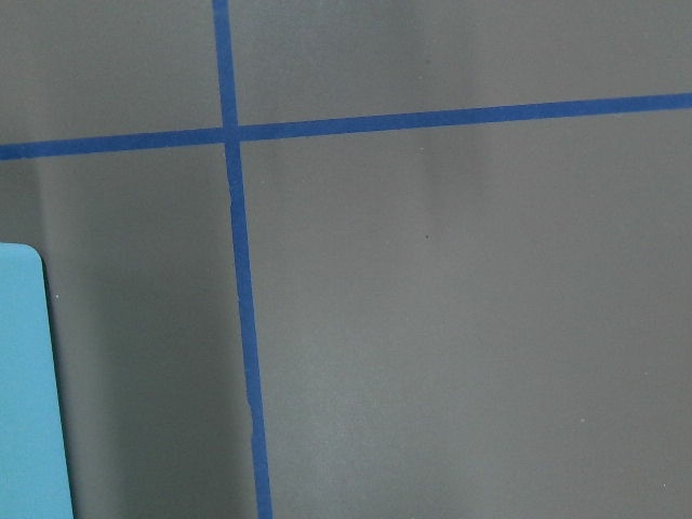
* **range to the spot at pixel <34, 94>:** 315 mm
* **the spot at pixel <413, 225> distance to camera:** 327 mm
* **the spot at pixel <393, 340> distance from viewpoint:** 333 mm
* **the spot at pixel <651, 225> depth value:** 330 mm
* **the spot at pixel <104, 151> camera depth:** 318 mm
